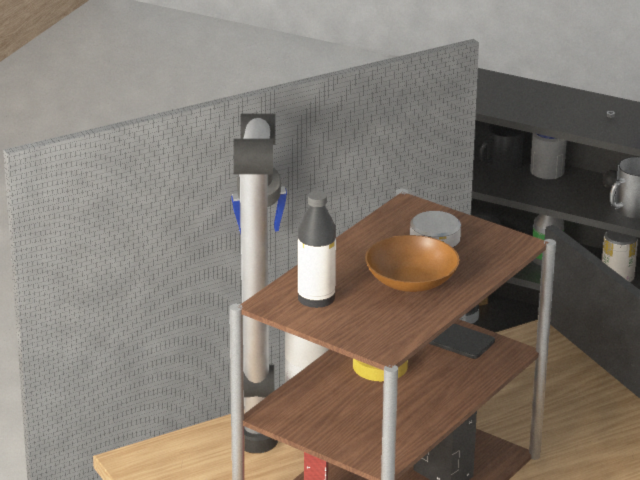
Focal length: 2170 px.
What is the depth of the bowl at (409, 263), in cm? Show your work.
Real size ≈ 14.9 cm
Endpoints: (367, 263), (458, 263)
Size in pixels = 458 - 367 = 91 px
Distance from the camera = focal length * real size / size in pixels = 2170 * 14.9 / 91 = 355.3 cm
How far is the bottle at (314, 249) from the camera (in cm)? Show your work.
Real size ≈ 5.9 cm
Endpoints: (298, 249), (335, 249)
Size in pixels = 335 - 298 = 37 px
Distance from the camera = focal length * real size / size in pixels = 2170 * 5.9 / 37 = 346.0 cm
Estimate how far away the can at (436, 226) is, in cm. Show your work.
Real size ≈ 8.4 cm
Endpoints: (413, 219), (459, 233)
Size in pixels = sqrt((459 - 413)^2 + (233 - 219)^2) = 48 px
Distance from the camera = focal length * real size / size in pixels = 2170 * 8.4 / 48 = 379.8 cm
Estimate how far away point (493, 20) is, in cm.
703.4
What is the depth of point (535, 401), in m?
3.831
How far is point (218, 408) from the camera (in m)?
4.395
